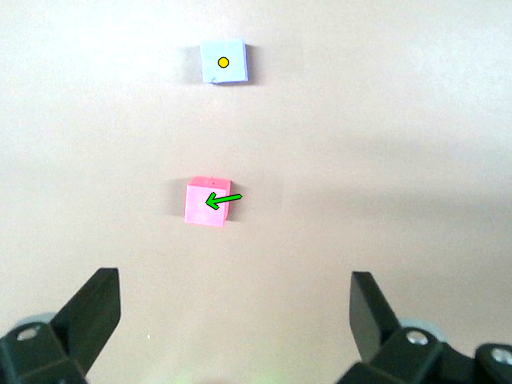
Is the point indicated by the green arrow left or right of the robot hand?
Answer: Left.
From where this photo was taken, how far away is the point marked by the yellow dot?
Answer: 56.8 cm.
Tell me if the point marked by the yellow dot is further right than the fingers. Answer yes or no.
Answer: No.
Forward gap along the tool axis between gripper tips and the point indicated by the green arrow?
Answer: 42.9 cm.
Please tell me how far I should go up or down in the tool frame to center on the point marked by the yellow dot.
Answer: Up by 14.6 cm.
